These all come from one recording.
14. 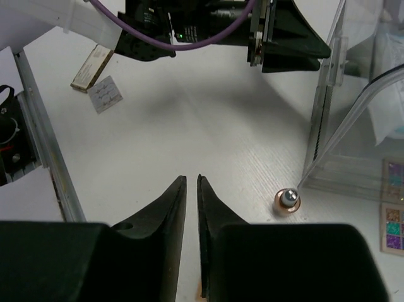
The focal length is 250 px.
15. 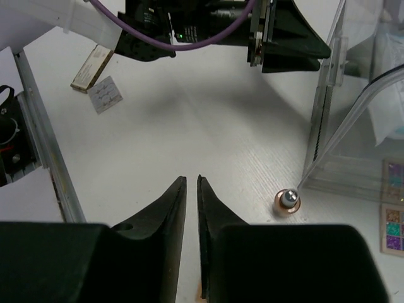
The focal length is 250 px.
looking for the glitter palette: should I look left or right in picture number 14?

right

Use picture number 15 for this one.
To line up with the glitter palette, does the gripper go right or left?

right

